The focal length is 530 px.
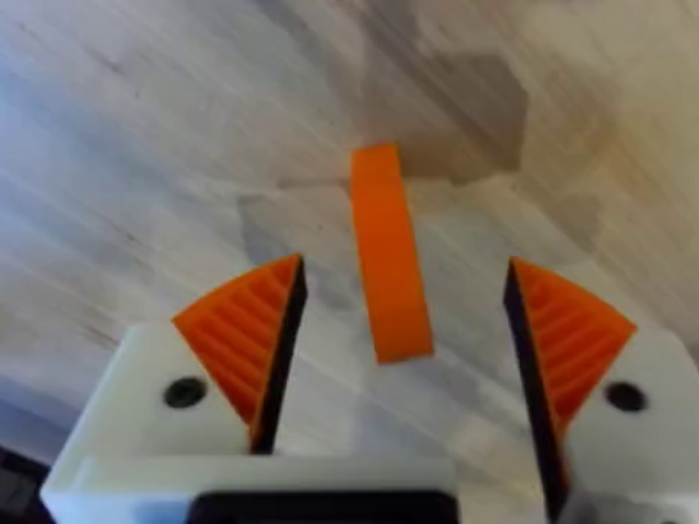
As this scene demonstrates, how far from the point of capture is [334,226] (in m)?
0.248

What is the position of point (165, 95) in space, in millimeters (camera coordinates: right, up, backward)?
(-72, 66, -215)

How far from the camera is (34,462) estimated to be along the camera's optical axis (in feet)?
1.121

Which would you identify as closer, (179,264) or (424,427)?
(179,264)

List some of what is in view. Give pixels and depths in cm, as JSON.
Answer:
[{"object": "table", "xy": [101, 175], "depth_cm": 23.5}]

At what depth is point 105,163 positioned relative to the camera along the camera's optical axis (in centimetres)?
23.2

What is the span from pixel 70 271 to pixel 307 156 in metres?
0.128

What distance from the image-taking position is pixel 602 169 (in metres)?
0.229

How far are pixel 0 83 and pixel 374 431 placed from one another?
25.4 cm

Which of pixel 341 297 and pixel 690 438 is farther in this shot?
pixel 341 297

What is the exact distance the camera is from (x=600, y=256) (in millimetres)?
256

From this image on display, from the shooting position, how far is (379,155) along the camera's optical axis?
0.218 m

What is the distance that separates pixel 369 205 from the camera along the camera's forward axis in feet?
0.620

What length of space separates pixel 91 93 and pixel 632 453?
0.728 feet

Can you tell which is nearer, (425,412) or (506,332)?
(506,332)

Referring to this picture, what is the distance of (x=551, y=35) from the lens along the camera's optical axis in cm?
19.9

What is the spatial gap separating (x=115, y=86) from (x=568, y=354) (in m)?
0.192

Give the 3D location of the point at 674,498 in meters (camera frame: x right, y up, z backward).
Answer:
(0.072, -0.053, -0.112)
